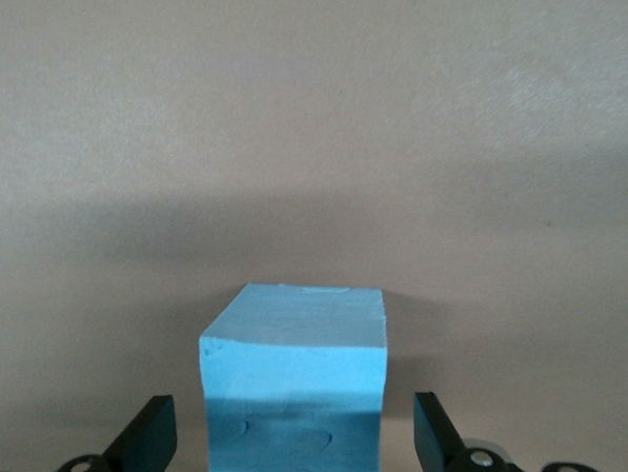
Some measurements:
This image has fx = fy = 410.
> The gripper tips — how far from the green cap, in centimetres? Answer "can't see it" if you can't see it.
can't see it
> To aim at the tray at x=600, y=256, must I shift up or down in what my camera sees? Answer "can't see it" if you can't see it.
can't see it
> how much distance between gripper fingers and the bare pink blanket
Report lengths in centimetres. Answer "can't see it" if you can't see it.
can't see it
